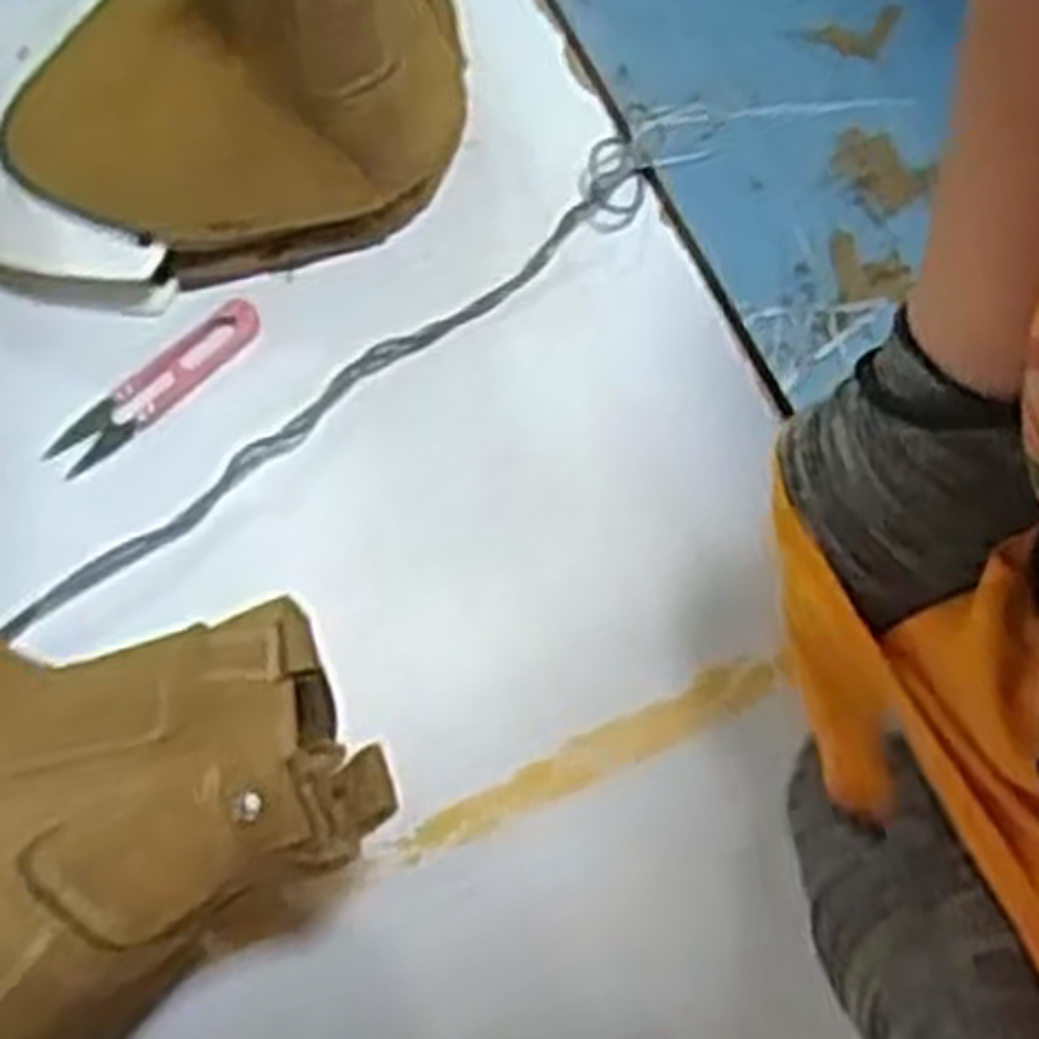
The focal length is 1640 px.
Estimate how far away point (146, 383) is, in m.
0.70
